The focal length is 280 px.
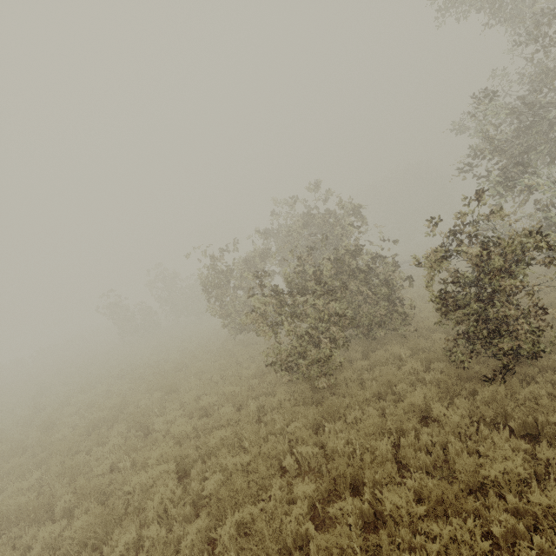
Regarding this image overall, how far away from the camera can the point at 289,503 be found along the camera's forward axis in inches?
198

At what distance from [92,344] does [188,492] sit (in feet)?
112

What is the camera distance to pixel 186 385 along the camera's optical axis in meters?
11.5

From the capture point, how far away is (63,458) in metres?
8.28

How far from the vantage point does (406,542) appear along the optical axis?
12.2 feet

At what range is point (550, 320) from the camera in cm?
893

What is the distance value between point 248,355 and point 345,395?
6700 millimetres

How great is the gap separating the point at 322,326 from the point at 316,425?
2.54 meters

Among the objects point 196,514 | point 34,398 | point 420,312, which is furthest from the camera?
point 34,398

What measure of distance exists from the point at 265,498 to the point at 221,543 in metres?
1.02

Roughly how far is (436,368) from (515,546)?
4.38 m

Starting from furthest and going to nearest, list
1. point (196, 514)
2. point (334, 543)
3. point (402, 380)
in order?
point (402, 380)
point (196, 514)
point (334, 543)

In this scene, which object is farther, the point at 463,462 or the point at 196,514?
the point at 196,514

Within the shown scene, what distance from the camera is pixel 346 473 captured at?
15.6 ft

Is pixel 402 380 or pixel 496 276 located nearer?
pixel 496 276

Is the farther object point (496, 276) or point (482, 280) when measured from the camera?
point (482, 280)

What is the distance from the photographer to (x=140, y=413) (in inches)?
367

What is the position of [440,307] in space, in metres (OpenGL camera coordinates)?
(3.55, -0.66, -6.09)

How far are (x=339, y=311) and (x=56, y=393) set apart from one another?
54.7 ft

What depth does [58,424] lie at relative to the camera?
1038 centimetres

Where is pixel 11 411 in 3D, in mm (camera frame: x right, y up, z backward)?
(-14352, -7188, -14984)

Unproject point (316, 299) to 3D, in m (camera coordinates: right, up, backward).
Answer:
(1.12, -0.62, -8.06)
